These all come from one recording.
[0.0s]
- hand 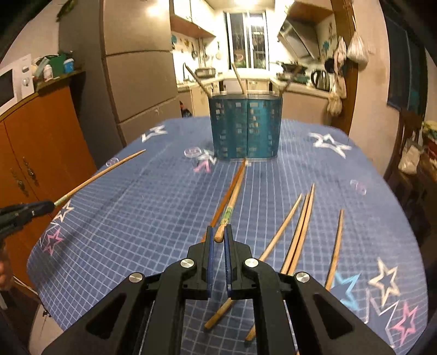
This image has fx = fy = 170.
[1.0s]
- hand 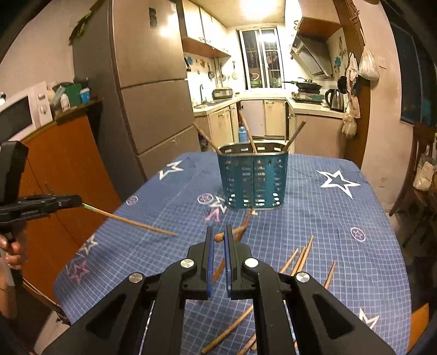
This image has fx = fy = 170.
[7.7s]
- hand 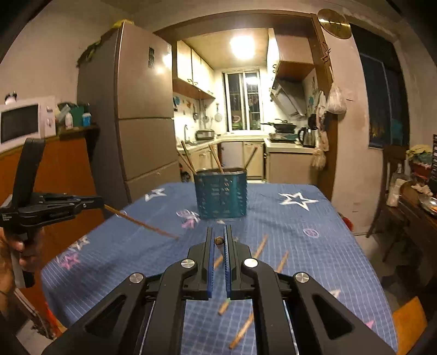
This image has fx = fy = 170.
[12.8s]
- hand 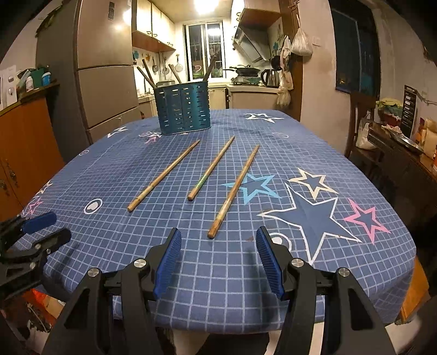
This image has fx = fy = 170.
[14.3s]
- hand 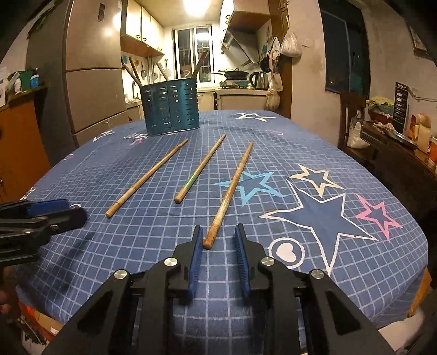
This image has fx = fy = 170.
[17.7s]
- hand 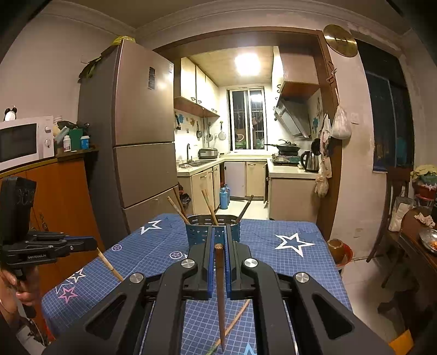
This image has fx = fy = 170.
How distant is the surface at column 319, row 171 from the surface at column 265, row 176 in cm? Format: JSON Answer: {"value_cm": 160.5}
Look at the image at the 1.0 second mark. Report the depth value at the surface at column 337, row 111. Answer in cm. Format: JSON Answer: {"value_cm": 110.3}
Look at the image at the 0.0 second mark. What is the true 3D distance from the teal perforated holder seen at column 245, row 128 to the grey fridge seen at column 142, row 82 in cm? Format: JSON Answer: {"value_cm": 73.0}
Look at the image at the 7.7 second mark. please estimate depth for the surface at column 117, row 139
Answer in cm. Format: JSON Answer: {"value_cm": 77.0}
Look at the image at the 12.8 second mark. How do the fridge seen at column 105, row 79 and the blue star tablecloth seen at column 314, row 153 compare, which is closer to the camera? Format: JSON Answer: {"value": "blue star tablecloth"}
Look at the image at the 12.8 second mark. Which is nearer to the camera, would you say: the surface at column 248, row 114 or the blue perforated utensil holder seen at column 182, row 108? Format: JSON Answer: {"value": "blue perforated utensil holder seen at column 182, row 108"}
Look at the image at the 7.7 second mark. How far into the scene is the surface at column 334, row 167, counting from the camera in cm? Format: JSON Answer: {"value_cm": 113.2}
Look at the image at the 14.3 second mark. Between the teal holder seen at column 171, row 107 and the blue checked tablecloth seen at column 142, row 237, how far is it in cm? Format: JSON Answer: {"value_cm": 34.8}
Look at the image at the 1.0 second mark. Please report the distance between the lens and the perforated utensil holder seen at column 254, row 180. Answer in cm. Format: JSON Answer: {"value_cm": 34.4}
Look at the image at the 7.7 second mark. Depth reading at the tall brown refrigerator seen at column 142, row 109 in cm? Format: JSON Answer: {"value_cm": 88.2}
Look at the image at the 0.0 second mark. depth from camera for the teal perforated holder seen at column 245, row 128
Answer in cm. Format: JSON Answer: {"value_cm": 31.3}
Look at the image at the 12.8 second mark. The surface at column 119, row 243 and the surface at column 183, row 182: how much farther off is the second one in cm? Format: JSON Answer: {"value_cm": 8.9}
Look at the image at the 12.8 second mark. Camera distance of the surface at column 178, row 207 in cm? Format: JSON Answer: {"value_cm": 19.6}
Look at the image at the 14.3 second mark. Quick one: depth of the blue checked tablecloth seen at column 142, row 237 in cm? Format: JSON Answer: {"value_cm": 13.1}
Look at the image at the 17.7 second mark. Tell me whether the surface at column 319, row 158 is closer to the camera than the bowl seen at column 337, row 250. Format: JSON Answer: {"value": false}
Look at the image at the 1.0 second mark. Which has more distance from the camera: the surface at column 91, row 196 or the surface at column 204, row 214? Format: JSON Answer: {"value": "surface at column 91, row 196"}
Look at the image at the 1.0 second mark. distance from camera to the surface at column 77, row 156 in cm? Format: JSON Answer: {"value_cm": 62.6}
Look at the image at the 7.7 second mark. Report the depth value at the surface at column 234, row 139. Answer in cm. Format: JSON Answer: {"value_cm": 294.9}
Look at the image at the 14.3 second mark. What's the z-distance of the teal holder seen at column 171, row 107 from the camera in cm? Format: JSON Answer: {"value_cm": 37.6}
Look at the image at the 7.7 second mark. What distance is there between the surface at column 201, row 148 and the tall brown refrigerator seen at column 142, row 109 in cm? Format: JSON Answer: {"value_cm": 115.4}
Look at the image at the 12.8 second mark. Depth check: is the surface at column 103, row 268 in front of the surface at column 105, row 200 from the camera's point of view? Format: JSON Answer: {"value": true}
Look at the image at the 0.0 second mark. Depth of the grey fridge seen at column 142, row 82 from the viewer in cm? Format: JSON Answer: {"value_cm": 69.1}
